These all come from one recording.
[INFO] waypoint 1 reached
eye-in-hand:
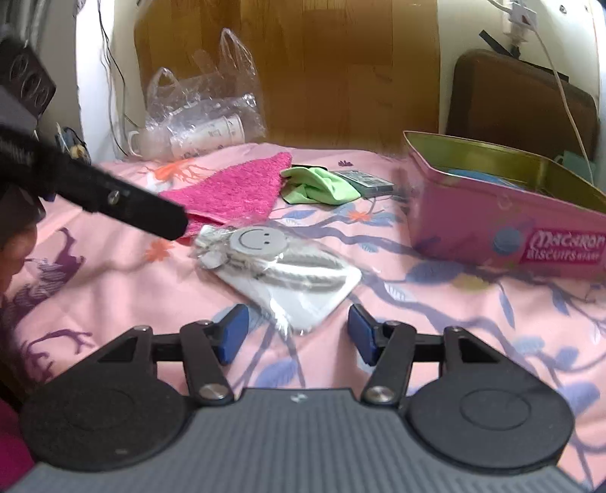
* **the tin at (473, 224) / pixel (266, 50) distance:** 506 millimetres
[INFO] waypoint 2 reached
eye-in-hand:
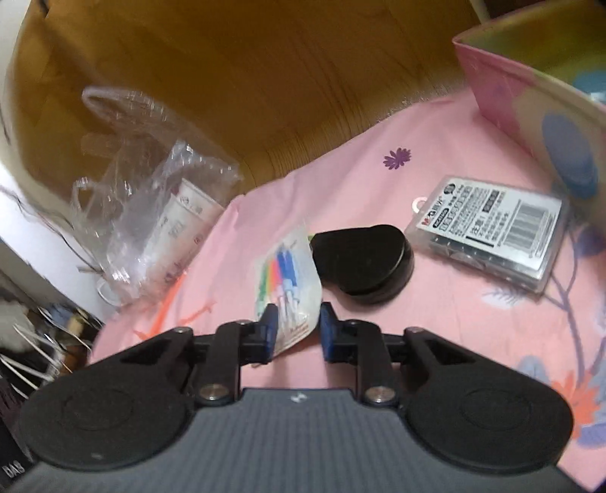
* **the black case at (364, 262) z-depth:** 152 millimetres
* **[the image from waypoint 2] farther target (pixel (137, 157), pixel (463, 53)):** pixel (137, 157)
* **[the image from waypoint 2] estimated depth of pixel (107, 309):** 593 millimetres
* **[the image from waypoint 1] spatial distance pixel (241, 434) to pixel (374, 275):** 155 millimetres
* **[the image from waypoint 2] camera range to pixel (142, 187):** 334 millimetres
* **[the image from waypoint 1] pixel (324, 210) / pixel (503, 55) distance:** 448 millimetres
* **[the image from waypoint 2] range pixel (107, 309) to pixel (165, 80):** 599 millimetres
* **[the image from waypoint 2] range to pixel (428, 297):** 130 millimetres
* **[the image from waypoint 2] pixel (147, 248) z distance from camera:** 316 millimetres
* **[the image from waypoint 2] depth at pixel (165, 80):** 247 millimetres
